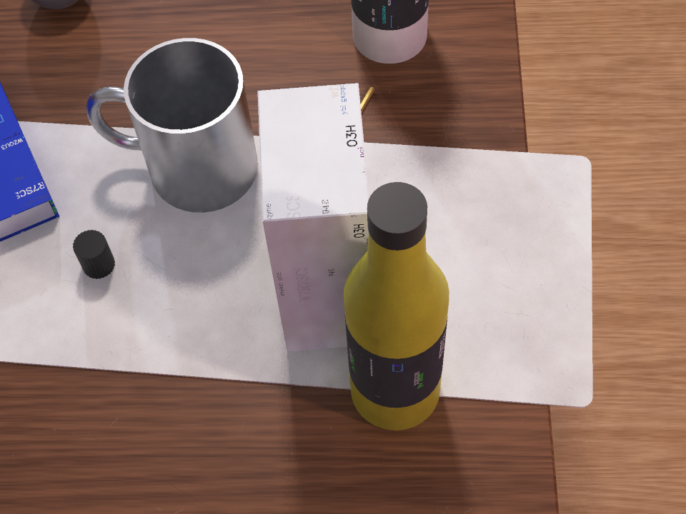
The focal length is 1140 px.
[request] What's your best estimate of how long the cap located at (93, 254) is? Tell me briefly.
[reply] About 3.6cm.
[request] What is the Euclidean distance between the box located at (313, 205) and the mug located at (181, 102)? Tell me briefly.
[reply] Roughly 25.2cm.
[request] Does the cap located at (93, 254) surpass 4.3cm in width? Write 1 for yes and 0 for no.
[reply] 0
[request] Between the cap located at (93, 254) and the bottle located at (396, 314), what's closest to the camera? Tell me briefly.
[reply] The bottle, I think.
